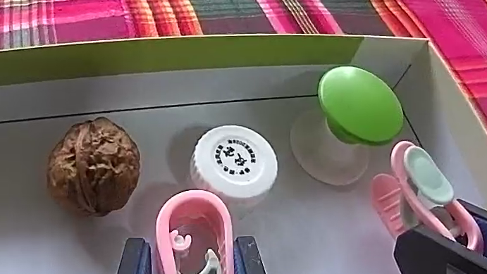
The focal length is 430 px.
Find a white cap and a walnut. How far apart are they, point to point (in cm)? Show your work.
White cap: pixel (233, 159), depth ≈ 13.2 cm
Walnut: pixel (94, 166), depth ≈ 11.9 cm
Offset across the image ≈ 4.0 cm
Depth offset = 13.2 - 11.9 = 1.3 cm
Distance = sqrt(offset across the image^2 + depth offset^2) = sqrt(4.0^2 + 1.3^2) = 4.2 cm
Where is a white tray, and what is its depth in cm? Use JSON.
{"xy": [119, 57], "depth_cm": 13.6}
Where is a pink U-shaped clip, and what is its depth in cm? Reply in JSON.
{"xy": [193, 226], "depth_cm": 12.4}
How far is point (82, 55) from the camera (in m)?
0.132
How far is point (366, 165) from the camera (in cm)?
16.1
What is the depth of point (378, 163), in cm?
16.4
